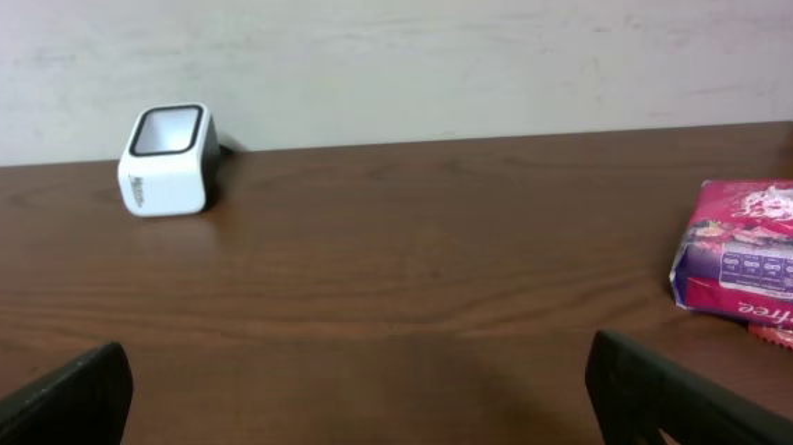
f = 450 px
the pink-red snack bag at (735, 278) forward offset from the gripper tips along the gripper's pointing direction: 17.9 centimeters
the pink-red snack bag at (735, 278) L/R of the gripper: Right
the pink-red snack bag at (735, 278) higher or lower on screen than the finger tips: Higher
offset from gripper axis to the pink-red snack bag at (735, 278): 25.0 centimeters right, then 8.9 centimeters down
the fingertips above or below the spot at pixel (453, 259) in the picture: Below
